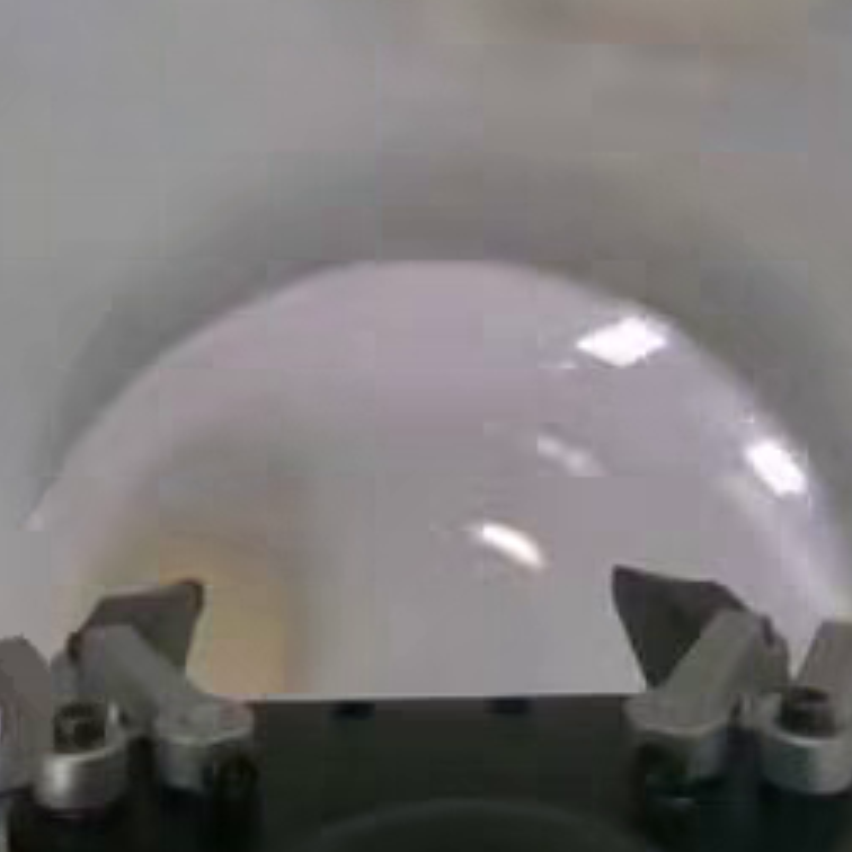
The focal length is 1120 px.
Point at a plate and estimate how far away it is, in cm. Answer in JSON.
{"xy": [444, 451], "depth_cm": 41.5}
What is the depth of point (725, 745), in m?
0.154
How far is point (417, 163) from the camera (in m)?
0.420
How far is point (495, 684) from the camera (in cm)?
42.0
